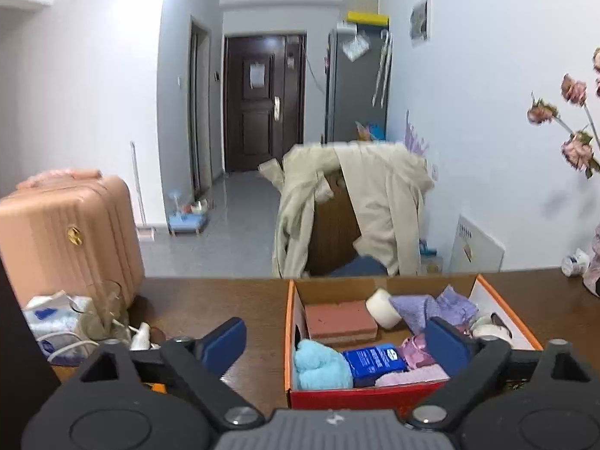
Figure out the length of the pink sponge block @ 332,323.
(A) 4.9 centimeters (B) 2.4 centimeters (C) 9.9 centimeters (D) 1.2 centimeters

C

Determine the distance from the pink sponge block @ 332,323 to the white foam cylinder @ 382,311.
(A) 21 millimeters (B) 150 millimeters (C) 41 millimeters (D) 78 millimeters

D

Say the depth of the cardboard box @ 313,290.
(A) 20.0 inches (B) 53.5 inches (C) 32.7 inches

A

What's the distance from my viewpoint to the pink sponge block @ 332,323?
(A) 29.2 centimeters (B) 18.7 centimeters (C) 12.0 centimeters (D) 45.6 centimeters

D

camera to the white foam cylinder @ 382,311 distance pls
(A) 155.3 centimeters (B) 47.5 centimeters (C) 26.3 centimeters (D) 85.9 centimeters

B

